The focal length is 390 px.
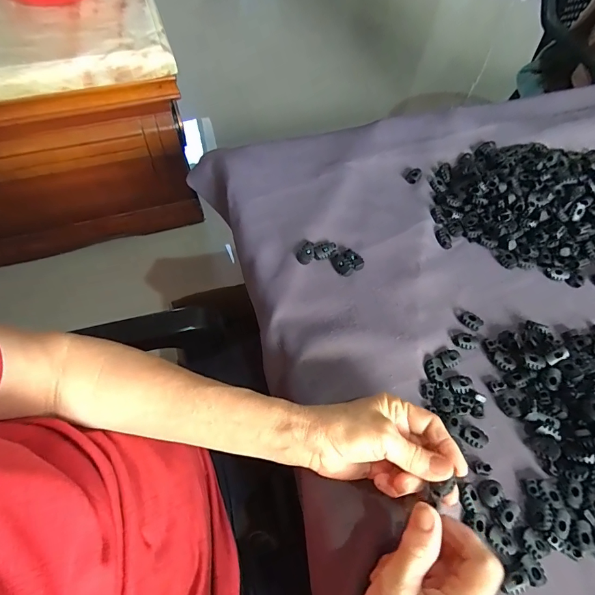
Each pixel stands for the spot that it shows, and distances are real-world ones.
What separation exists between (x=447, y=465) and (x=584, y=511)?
0.468 ft

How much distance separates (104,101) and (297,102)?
1100 millimetres

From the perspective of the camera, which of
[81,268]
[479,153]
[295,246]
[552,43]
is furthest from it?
[81,268]

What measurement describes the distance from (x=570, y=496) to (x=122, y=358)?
387mm

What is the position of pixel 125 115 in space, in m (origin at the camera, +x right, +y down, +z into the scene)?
(-0.363, -0.384, 0.825)

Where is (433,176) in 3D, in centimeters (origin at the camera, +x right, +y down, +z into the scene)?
(18.1, -16.2, 51.9)

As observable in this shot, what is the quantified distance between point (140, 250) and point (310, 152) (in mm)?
783

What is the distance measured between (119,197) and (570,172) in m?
0.964

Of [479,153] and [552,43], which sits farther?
[552,43]

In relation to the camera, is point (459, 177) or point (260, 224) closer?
point (260, 224)

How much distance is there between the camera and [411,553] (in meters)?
0.248

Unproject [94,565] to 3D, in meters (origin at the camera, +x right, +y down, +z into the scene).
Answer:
(-0.124, 0.164, 0.240)

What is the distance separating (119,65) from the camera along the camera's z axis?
743 millimetres

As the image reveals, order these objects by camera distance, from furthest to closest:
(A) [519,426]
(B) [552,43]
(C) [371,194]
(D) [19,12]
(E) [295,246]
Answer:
(B) [552,43] > (D) [19,12] > (C) [371,194] > (E) [295,246] > (A) [519,426]

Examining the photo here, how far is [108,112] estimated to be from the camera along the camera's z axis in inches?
31.63

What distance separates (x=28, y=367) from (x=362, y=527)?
278mm

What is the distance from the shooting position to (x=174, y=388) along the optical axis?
0.308m

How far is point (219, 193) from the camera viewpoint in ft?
1.808

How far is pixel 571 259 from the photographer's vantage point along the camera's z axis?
452 mm

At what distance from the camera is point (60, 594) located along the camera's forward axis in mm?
221

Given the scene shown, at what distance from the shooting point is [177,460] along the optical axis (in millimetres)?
329

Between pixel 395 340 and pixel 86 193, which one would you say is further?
pixel 86 193

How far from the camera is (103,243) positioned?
111.7 centimetres
